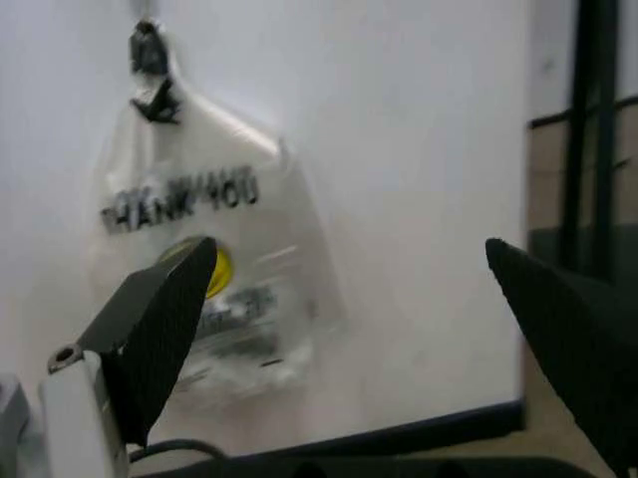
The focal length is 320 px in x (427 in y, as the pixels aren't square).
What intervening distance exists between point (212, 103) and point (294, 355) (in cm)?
32.1

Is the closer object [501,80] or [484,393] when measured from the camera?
[501,80]

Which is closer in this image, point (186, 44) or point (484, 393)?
point (186, 44)

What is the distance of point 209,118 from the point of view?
0.447m

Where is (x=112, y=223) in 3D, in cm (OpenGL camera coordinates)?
(-28.7, 1.7, -45.2)

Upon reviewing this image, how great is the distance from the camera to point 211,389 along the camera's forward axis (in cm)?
51.2

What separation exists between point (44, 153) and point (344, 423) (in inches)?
23.30

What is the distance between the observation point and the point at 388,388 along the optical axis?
592mm

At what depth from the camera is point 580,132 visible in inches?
29.09

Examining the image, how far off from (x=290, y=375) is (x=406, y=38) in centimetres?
43.1

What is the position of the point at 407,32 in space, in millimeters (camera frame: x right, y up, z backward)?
(127, 217, -448)

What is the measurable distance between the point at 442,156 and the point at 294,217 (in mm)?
235

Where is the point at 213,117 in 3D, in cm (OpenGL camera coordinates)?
(-14.2, 12.8, -44.7)

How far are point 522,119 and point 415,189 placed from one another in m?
0.177

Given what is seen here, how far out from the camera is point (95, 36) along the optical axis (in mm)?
435

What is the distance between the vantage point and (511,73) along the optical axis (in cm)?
46.7

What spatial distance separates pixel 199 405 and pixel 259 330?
0.435 ft

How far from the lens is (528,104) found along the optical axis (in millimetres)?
478

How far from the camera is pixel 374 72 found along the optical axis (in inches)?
18.07

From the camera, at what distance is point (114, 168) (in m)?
0.448

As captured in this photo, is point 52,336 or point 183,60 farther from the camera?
point 52,336
